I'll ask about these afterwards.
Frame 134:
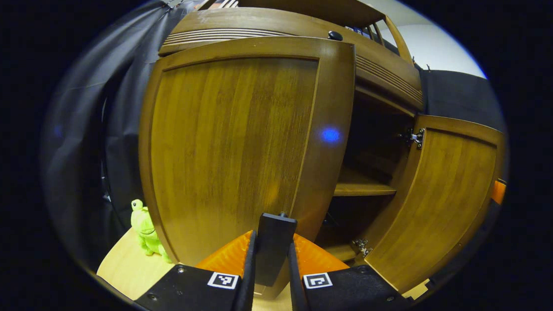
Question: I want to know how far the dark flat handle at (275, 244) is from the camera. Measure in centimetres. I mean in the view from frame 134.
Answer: Estimated at 10.4 cm.

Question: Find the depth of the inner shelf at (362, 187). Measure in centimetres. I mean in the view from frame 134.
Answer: It's about 30.7 cm away.

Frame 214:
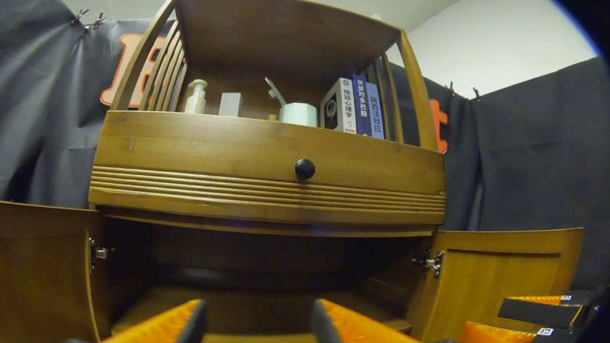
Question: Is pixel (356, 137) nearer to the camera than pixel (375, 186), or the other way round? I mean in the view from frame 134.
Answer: Pixel (375, 186), by the look of it.

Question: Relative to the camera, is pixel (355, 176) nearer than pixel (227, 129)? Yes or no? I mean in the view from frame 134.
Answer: No

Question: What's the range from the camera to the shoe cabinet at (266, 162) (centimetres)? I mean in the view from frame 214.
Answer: About 30.3 cm from the camera.

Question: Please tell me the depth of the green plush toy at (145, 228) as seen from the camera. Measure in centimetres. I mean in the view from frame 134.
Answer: Maybe 28.3 cm.

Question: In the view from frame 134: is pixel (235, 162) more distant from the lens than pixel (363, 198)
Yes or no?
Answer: No

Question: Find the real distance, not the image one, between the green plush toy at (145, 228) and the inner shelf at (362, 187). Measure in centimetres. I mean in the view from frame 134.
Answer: About 57.3 cm.

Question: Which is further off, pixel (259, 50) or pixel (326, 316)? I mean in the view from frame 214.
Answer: Pixel (259, 50) sits farther back.

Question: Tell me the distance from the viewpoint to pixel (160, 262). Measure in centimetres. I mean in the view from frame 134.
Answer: 29.5 cm or so.

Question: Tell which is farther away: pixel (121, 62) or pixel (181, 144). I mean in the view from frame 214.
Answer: Pixel (121, 62) is more distant.

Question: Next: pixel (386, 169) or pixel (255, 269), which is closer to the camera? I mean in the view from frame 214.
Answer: It's pixel (386, 169).

